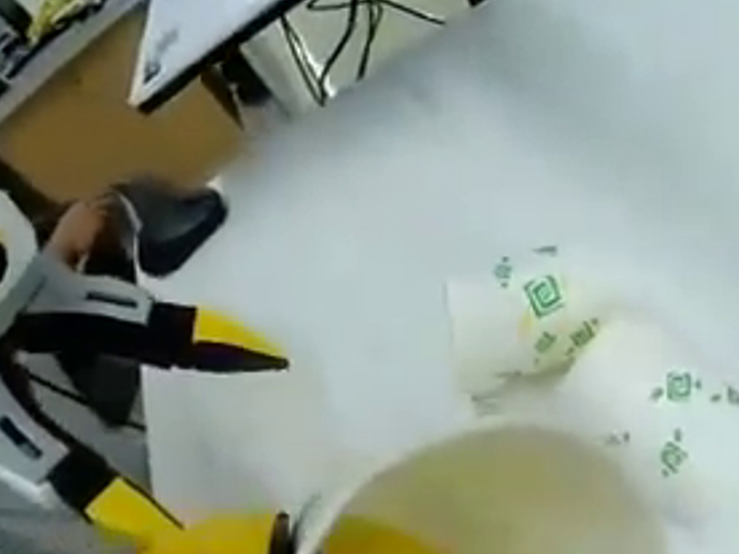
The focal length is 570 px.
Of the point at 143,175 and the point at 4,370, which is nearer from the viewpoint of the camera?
the point at 4,370

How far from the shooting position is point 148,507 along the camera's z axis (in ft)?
0.640

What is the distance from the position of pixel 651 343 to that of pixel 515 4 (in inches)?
16.36

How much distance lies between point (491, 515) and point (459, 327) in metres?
0.148

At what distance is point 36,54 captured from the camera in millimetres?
1658

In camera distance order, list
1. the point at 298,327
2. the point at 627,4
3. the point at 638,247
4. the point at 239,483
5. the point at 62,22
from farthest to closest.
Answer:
the point at 62,22
the point at 627,4
the point at 298,327
the point at 239,483
the point at 638,247

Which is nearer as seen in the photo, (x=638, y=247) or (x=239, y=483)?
(x=638, y=247)

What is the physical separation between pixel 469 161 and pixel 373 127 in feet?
0.376

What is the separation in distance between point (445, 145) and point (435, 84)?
86 millimetres

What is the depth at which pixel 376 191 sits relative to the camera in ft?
1.435

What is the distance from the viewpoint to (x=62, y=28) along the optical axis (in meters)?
1.621

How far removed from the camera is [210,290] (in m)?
0.458

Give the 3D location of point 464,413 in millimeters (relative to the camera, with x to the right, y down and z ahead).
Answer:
(53, 75, 303)

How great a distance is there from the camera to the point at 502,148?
1.326 feet

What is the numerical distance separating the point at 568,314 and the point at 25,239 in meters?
0.245

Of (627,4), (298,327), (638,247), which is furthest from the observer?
(627,4)

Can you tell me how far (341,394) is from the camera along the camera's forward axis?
13.54 inches

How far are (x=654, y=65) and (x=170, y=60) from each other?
38.7 centimetres

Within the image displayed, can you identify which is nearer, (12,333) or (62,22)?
(12,333)

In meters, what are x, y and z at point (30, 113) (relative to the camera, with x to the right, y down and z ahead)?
(-1.114, -0.537, 1.565)

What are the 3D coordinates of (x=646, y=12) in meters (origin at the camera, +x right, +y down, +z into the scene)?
(0.253, -0.224, 0.414)

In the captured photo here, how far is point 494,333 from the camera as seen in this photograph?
26.2 centimetres

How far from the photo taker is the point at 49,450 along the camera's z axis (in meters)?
0.192
